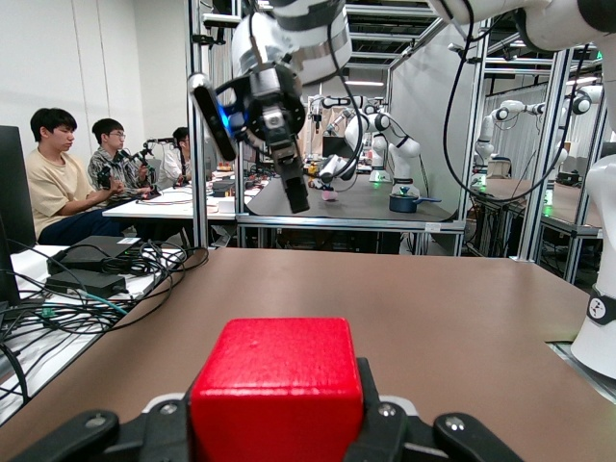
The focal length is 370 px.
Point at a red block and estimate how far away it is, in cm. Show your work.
Location: (276, 392)
Opposite edges: (192, 390), (361, 390)
Size in the image = 361 - 192 = 169 px
True size ≈ 4.7 cm
Depth = focal length × true size / size in the image = 370 × 4.7 / 169 = 10.3 cm
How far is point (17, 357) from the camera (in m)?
0.710
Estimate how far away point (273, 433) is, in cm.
10.1
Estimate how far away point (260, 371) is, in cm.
10.9
